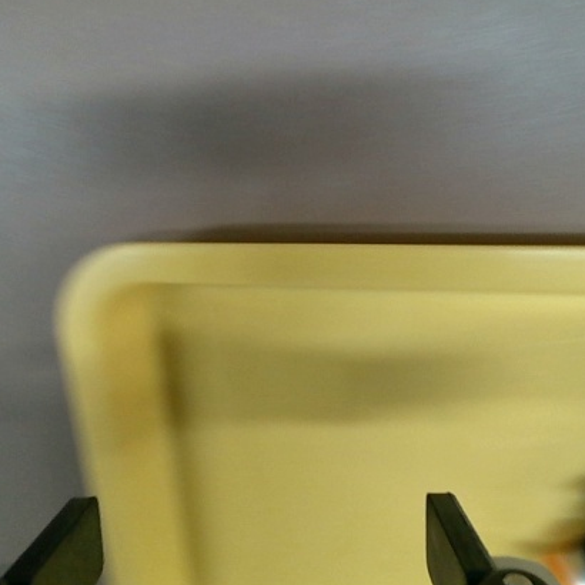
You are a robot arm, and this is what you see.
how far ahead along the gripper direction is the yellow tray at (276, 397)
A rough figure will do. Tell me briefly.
About 7 centimetres.
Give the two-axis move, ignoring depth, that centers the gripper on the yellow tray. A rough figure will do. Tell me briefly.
Move 0 centimetres to the right and 1 centimetre up.
